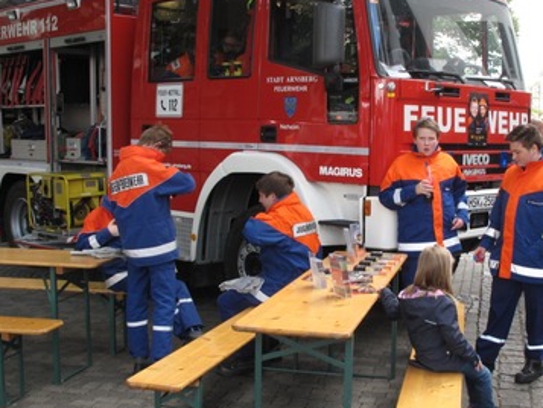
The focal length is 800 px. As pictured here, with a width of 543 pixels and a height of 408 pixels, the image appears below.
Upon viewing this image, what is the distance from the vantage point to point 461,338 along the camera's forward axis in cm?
406

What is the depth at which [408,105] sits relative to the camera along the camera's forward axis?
6.20m

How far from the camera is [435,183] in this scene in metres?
5.83

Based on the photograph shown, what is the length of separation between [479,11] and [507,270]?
309 centimetres

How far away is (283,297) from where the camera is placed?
4.71 m

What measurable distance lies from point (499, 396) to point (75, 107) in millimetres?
6027

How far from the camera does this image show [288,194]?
5.52 meters

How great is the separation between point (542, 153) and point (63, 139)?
595cm

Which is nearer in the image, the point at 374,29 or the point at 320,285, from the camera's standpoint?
the point at 320,285

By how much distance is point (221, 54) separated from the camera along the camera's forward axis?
7.36m

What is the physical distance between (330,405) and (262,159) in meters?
2.42

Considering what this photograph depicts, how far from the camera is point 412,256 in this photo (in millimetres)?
5905

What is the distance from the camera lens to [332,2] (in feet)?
19.9

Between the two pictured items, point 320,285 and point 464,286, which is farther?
point 464,286

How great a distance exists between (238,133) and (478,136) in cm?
213

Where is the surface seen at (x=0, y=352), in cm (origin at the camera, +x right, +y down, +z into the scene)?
(-173, 95, 529)

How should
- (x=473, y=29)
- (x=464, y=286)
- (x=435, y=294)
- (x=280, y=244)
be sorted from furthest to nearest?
(x=464, y=286), (x=473, y=29), (x=280, y=244), (x=435, y=294)

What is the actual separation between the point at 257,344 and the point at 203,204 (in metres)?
3.32

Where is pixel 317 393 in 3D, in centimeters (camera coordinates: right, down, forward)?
(32, 131, 549)

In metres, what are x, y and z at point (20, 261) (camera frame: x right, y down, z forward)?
(-1.93, 0.44, 6.38)

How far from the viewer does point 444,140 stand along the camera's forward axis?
654cm

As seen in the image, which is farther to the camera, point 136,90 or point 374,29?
point 136,90

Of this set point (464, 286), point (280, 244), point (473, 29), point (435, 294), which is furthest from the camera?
point (464, 286)
